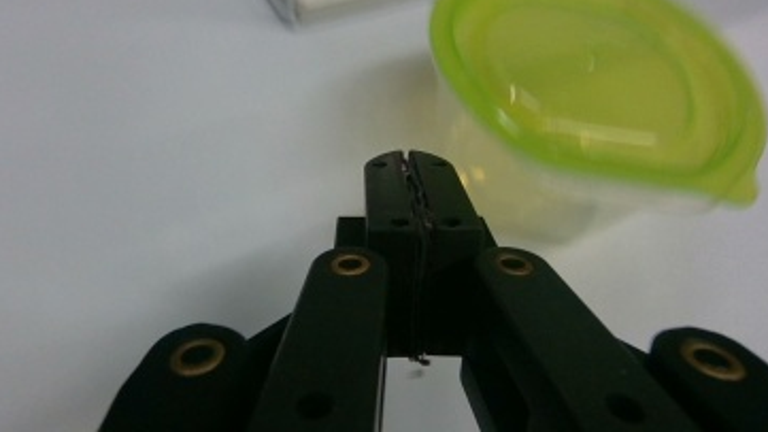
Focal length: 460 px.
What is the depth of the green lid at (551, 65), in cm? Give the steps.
Physical span ≈ 10.1 cm
Opposite edges: (433, 43), (760, 104)
Span in the image = √((760 - 433)² + (104 - 43)²) = 333 px
Depth = focal length × physical span / span in the image = 460 × 10.1 / 333 = 14.0 cm
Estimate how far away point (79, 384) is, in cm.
13.1
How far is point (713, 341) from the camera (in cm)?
5.9
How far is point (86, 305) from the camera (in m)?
0.143
